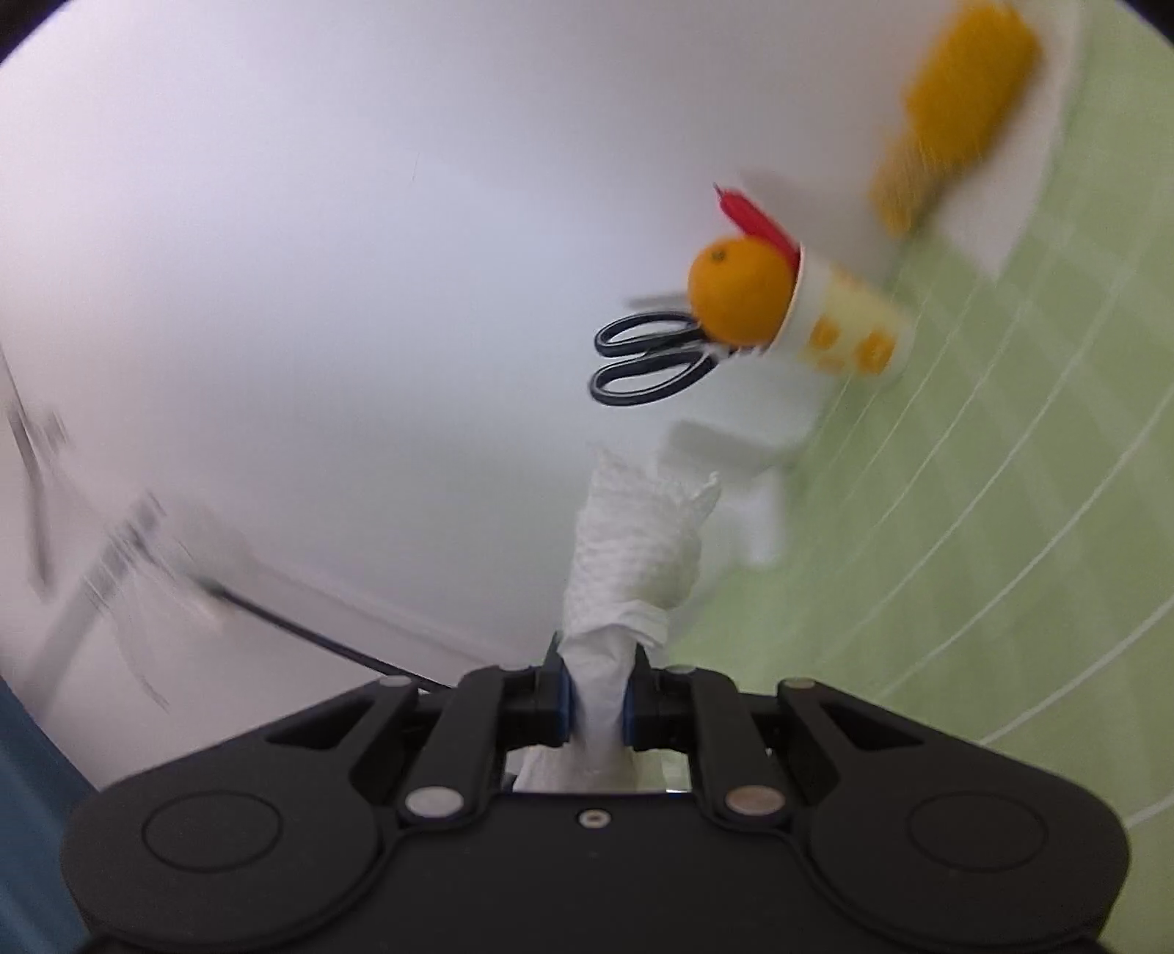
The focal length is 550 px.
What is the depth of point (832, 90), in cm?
23.2
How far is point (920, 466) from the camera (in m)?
0.232
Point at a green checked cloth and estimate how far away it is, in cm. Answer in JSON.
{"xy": [976, 574], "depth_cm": 16.8}
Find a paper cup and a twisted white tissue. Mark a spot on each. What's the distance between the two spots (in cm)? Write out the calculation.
Paper cup: at (841, 326), depth ≈ 26.4 cm
Twisted white tissue: at (637, 531), depth ≈ 12.6 cm
Difference across the image ≈ 16.1 cm
Depth difference = 26.4 − 12.6 = 13.8 cm
Distance = √(difference across the image² + depth difference²) = √(16.1² + 13.8²) = 21.2 cm
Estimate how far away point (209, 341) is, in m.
0.494
